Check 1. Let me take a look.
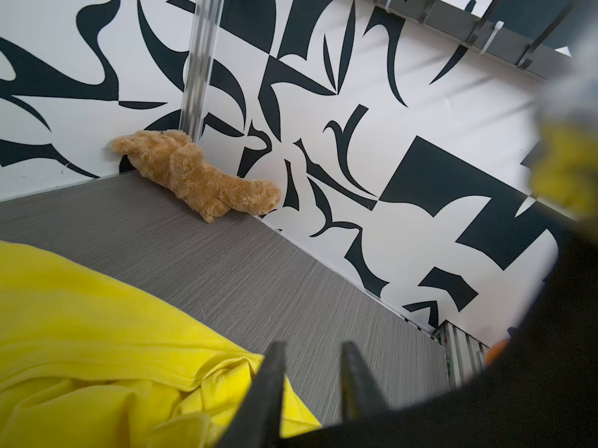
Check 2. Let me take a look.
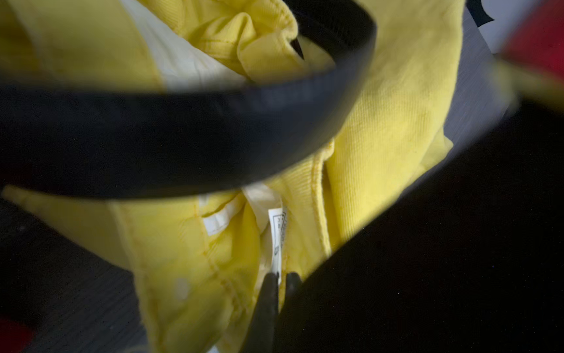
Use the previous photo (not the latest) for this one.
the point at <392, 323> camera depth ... 49.8 centimeters.
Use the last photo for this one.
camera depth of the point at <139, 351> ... 12.7 centimeters.
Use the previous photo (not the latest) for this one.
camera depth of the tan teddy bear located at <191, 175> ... 46.9 centimeters.
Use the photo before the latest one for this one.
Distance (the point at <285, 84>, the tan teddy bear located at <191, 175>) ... 25.3 centimeters.
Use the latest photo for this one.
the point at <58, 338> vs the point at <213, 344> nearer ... The point at <213, 344>.
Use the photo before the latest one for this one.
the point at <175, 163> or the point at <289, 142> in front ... The point at <175, 163>.
